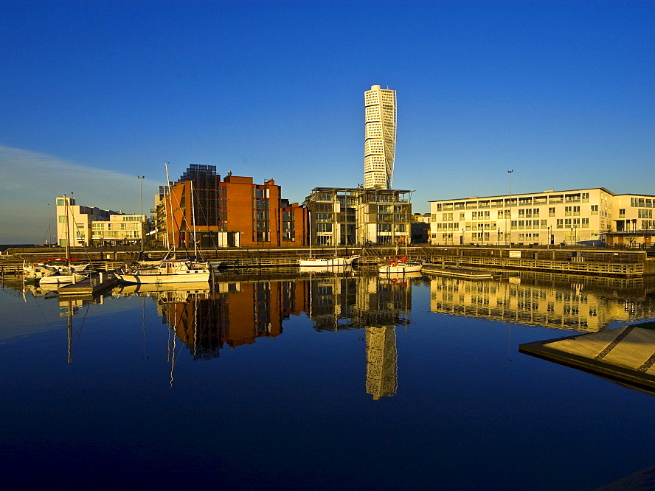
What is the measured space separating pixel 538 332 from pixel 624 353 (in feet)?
40.7

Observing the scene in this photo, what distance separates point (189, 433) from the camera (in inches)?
601

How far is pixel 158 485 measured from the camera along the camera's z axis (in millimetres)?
12152

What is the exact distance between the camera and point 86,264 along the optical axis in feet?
252

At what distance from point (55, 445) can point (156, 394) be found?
17.3 ft

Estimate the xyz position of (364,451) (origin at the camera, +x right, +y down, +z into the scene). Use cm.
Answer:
(126, 704, 1402)

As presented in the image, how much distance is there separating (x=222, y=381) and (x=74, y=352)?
41.3ft

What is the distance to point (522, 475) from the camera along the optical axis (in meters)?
12.7

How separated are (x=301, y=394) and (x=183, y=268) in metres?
52.2

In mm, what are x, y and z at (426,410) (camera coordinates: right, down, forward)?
(4212, 7029, 17541)

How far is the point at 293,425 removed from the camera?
634 inches

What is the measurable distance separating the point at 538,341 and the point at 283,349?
1654 cm

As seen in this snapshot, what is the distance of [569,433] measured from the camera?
1543cm

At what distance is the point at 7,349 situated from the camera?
2747 centimetres

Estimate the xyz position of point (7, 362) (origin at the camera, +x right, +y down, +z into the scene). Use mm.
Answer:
(-19353, 7102, 24502)

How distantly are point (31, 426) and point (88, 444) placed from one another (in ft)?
11.3

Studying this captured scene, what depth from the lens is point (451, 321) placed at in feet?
122

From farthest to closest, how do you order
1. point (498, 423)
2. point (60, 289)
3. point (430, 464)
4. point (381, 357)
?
point (60, 289)
point (381, 357)
point (498, 423)
point (430, 464)

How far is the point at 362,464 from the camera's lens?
43.5ft

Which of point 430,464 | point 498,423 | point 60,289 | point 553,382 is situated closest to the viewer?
point 430,464

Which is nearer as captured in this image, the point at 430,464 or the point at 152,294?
the point at 430,464

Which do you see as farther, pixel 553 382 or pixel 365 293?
pixel 365 293
